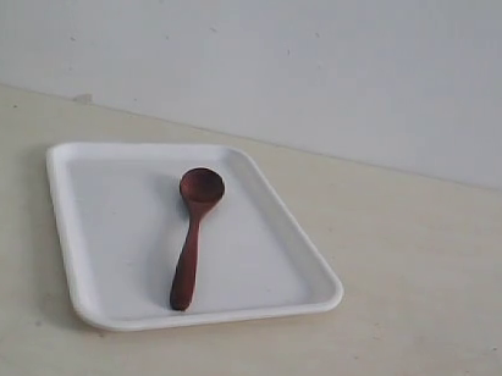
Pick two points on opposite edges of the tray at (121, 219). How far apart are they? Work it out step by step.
Actual size ≈ 19.4 cm
Edge pixels: (61, 240), (292, 218)
Size in pixels = √((292 − 61)² + (240 − 218)²) = 232 px
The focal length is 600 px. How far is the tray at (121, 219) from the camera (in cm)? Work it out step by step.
Distance from the camera = focal length × actual size / size in pixels = 600 × 19.4 / 232 = 50.2 cm
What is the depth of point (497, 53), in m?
0.583
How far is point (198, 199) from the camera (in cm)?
50.8
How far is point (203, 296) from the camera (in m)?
0.428
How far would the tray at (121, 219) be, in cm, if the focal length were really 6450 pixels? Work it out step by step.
Distance from the camera = focal length × actual size / size in pixels = 6450 × 19.4 / 232 = 539.4 cm
